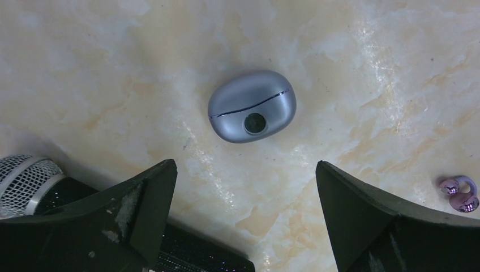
(1) Scanning the gripper right-to-left across the camera view, does it line up with the pale purple earbud at <464, 200> after or before crossing where it is now?
Solution: Before.
(2) Were the photo reflected across its vertical midline, where would the pale purple earbud at <464, 200> end up, right or left?
Solution: Left.
